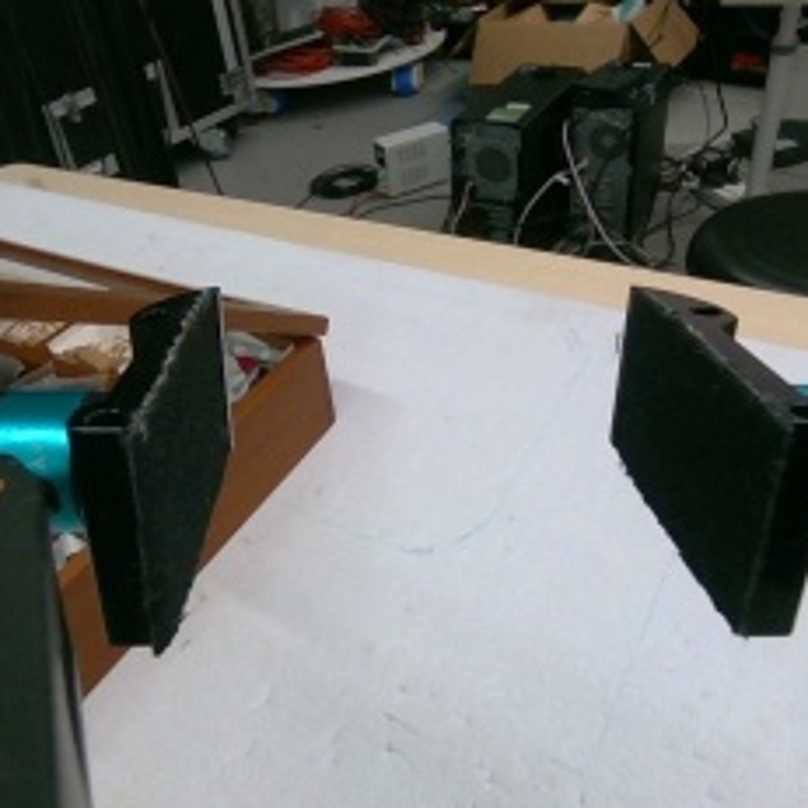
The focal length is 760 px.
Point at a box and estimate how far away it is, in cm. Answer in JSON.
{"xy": [547, 29], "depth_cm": 237.5}
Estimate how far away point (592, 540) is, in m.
0.307
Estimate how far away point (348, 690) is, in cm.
26.8
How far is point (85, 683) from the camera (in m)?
0.276
